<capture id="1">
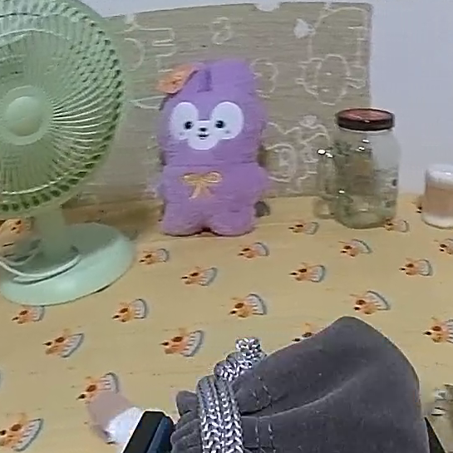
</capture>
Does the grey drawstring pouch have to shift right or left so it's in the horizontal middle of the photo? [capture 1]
Left.

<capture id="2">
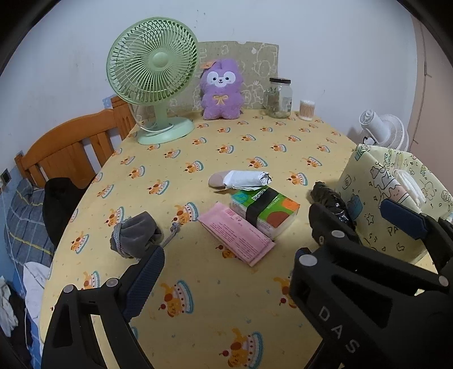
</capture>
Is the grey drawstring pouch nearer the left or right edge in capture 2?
Left.

